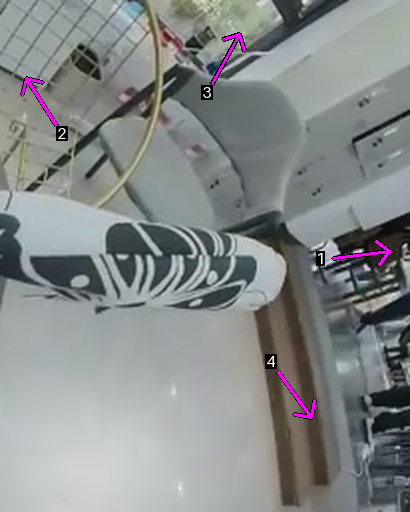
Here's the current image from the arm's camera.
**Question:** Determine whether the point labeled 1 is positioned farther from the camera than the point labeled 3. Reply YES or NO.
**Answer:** YES

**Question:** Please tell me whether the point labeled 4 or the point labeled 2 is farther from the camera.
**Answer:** the point labeled 4

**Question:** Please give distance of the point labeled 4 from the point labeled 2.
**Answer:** 2.48 m

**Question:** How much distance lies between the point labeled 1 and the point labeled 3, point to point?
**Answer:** 2.14 m

